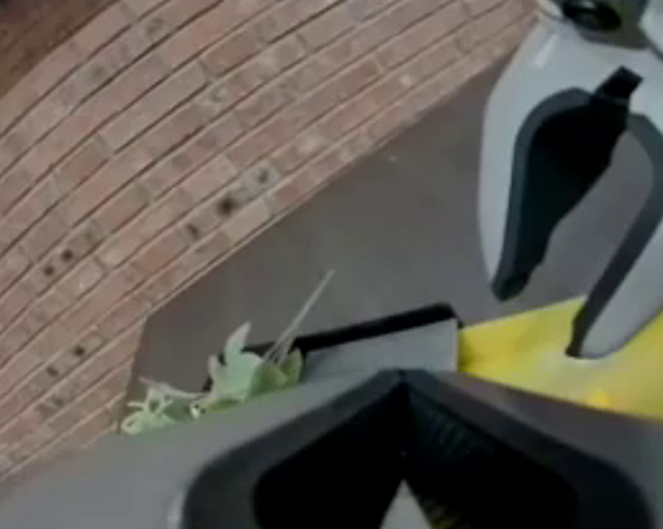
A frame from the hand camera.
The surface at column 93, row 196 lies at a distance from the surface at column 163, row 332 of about 30.3 centimeters.
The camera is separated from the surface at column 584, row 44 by 10.1 centimeters.
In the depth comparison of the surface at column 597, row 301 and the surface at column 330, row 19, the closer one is the surface at column 597, row 301.
